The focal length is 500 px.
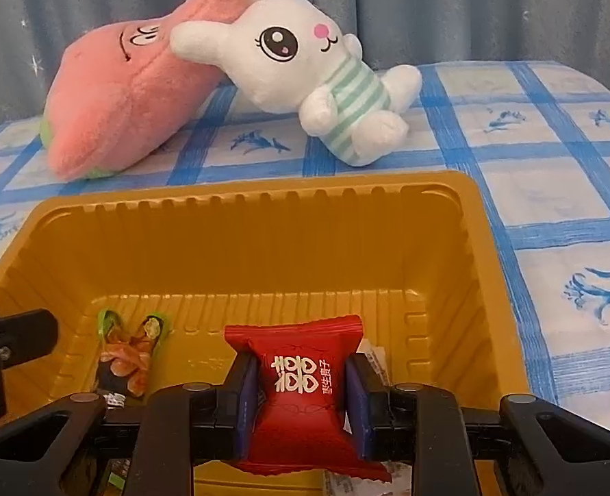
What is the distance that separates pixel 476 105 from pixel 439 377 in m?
0.329

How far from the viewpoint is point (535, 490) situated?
6.3cm

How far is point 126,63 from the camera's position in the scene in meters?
0.394

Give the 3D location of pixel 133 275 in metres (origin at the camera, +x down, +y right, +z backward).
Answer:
(0.017, -0.109, -0.313)

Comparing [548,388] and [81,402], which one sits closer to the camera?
[81,402]

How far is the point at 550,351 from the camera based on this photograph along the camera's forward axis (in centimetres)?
25.1

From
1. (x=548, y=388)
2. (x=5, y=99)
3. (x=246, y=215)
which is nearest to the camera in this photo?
(x=548, y=388)

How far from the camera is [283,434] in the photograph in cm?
11.9

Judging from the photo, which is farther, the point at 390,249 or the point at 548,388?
the point at 390,249

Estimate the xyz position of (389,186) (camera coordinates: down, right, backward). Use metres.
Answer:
(-0.032, 0.045, -0.267)

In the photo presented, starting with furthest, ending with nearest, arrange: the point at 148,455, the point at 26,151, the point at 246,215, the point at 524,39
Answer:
the point at 524,39 → the point at 26,151 → the point at 246,215 → the point at 148,455

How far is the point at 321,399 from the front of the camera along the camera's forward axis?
4.86 inches

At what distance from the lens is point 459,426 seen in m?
0.079

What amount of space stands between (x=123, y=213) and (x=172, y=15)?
0.199m

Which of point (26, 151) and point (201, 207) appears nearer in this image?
point (201, 207)

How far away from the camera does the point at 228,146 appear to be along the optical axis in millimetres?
469

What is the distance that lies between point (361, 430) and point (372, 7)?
580 mm

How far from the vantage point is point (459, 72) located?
54.2 cm

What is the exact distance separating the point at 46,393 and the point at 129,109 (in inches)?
9.35

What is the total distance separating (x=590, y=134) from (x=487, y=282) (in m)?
0.301

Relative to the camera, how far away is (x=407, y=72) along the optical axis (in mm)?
407

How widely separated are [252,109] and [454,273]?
35.1cm

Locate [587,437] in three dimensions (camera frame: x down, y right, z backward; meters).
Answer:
(0.032, 0.047, -0.072)
